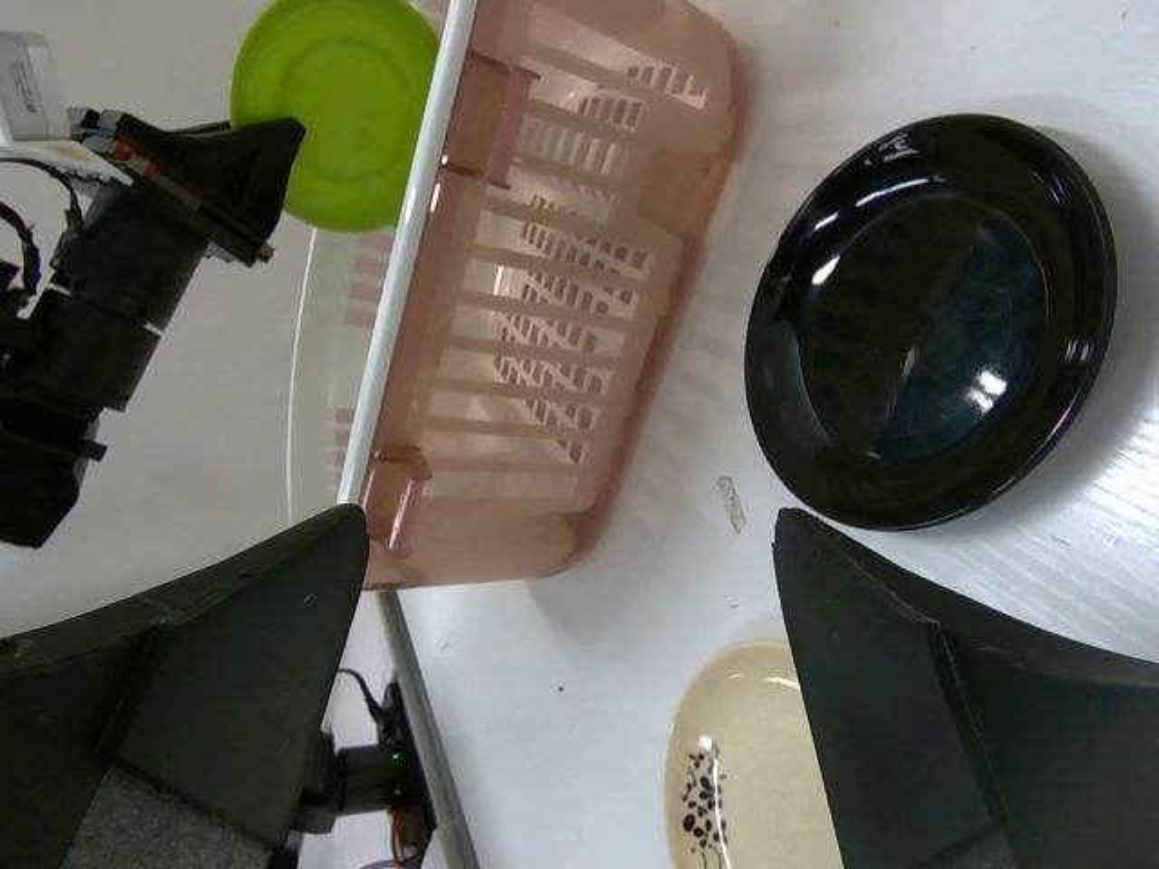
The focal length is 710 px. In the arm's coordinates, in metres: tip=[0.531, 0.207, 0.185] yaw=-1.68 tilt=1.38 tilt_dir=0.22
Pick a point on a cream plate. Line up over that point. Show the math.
Cream plate: pixel (747, 804)
Where the gripper would land: (1006, 573)
Offset right in the picture ≈ -0.130 m
Offset up in the picture ≈ -0.086 m
Picture right, in the arm's axes = (cos(yaw), sin(yaw)) = (cos(-1.68), sin(-1.68)) = (-0.109, -0.994)
Picture up, in the arm's axes = (-sin(yaw), cos(yaw)) = (0.994, -0.109)
Move = offset right × picture right + offset up × picture up = -0.130 × (-0.109, -0.994) + (-0.086) × (0.994, -0.109) = (-0.071, 0.139) m
Target = tip + move = (0.531, 0.207) + (-0.071, 0.139) = (0.460, 0.346) m
Length of the move = √((-0.071)² + 0.139²) = 0.156 m
Lined up to begin with (within 0.02 m)? 0.156 ≥ 0.02, so no
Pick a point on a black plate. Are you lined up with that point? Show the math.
Black plate: pixel (935, 306)
Where the gripper would land: (1006, 573)
Offset right in the picture ≈ -0.003 m
Offset up in the picture ≈ 0.094 m
Picture right, in the arm's axes = (cos(yaw), sin(yaw)) = (cos(-1.68), sin(-1.68)) = (-0.109, -0.994)
Picture up, in the arm's axes = (-sin(yaw), cos(yaw)) = (0.994, -0.109)
Move = offset right × picture right + offset up × picture up = -0.003 × (-0.109, -0.994) + 0.094 × (0.994, -0.109) = (0.094, -0.007) m
Target = tip + move = (0.531, 0.207) + (0.094, -0.007) = (0.625, 0.200) m
Length of the move = √(0.094² + (-0.007)²) = 0.094 m
Lined up (within 0.02 m)? 0.094 ≥ 0.02, so no
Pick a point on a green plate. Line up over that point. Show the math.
Green plate: pixel (344, 67)
Where the gripper would land: (1006, 573)
Offset right in the picture ≈ -0.248 m
Offset up in the picture ≈ 0.324 m
Picture right, in the arm's axes = (cos(yaw), sin(yaw)) = (cos(-1.68), sin(-1.68)) = (-0.109, -0.994)
Picture up, in the arm's axes = (-sin(yaw), cos(yaw)) = (0.994, -0.109)
Move = offset right × picture right + offset up × picture up = -0.248 × (-0.109, -0.994) + 0.324 × (0.994, -0.109) = (0.349, 0.211) m
Target = tip + move = (0.531, 0.207) + (0.349, 0.211) = (0.880, 0.418) m
Length of the move = √(0.349² + 0.211²) = 0.408 m
Lined up to begin with (within 0.02 m)? 0.408 ≥ 0.02, so no
